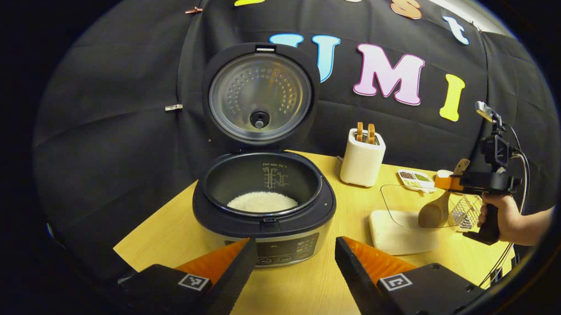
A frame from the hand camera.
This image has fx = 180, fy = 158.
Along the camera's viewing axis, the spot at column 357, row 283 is 7.3 cm out.
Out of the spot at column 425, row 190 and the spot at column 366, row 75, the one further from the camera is the spot at column 366, row 75.
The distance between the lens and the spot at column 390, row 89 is 62.5 cm.
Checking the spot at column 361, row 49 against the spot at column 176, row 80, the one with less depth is the spot at column 361, row 49.
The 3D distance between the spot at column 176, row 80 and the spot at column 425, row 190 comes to 126.3 cm.
